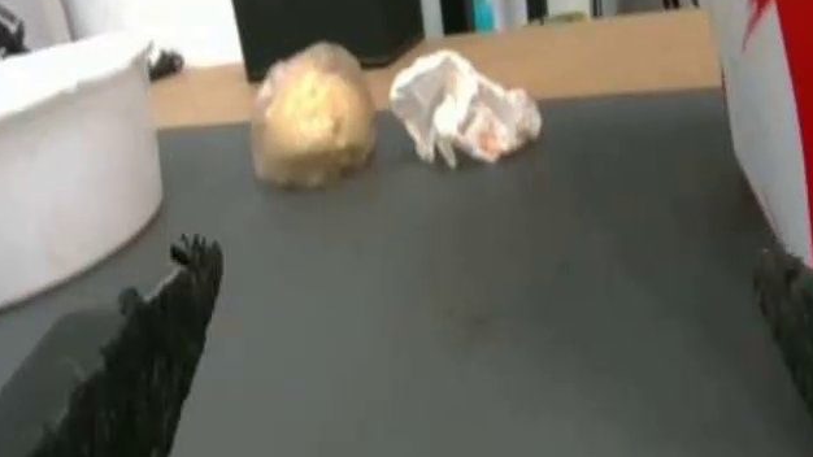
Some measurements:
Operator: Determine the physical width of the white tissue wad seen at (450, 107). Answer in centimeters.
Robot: Best guess: 6.6cm.
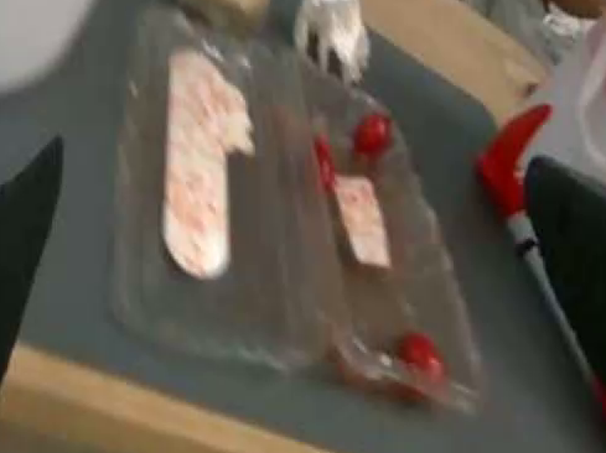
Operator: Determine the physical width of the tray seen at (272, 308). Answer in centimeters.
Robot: Best guess: 11.2cm.
